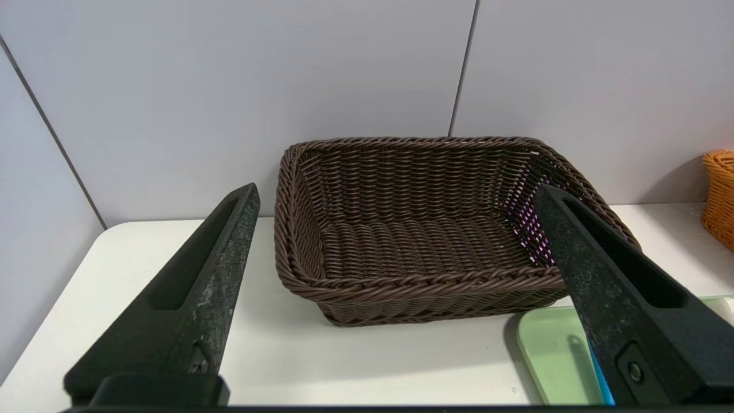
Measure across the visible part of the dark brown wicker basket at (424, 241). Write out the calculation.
Real size ≈ 19.1 cm
Edge pixels: (451, 137), (461, 318)
Size in pixels = √((461 - 451)² + (318 - 137)²) = 181 px
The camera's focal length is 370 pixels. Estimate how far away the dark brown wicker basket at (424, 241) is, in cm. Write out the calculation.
Depth = focal length × real size / size in pixels = 370 × 19.1 / 181 = 39.0 cm
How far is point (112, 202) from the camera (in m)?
0.43
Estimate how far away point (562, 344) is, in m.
0.34
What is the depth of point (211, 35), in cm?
33.0
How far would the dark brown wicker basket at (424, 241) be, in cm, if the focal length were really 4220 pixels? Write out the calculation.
Depth = focal length × real size / size in pixels = 4220 × 19.1 / 181 = 445.3 cm
